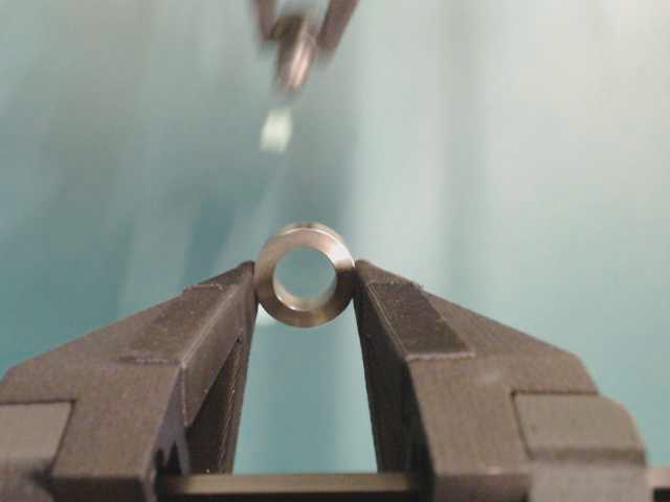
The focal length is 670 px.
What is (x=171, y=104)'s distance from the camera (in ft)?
0.931

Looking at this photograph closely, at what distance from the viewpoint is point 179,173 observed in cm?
26.7

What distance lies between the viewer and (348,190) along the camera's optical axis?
0.910 ft

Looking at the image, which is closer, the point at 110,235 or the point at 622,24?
the point at 110,235

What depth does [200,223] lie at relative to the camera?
0.254 m

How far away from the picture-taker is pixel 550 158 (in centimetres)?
31.5

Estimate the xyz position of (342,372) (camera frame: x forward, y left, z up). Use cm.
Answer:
(24.0, -0.7, -4.6)

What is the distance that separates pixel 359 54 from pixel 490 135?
73 millimetres

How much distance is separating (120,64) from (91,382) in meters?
0.239

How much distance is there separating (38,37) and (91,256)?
0.370 ft

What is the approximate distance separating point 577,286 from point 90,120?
0.213 m

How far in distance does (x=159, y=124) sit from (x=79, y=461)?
0.228 meters

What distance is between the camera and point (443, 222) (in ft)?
0.928

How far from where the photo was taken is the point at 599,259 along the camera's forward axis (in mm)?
291

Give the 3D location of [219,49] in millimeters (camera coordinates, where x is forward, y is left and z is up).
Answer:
(302, 47, 90)

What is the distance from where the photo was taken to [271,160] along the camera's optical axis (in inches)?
10.93

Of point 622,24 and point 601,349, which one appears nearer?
point 601,349

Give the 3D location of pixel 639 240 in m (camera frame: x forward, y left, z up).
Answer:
(0.302, -0.144, 0.003)

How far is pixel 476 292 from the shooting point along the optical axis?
0.267 m

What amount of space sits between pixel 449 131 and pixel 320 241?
0.172 m
